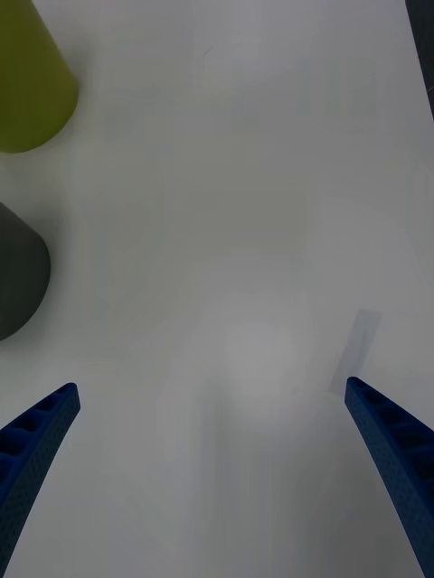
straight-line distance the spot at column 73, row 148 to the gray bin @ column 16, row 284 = 20 cm
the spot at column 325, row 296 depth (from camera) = 34 cm
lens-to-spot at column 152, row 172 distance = 42 cm
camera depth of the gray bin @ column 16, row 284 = 36 cm
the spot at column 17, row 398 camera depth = 37 cm
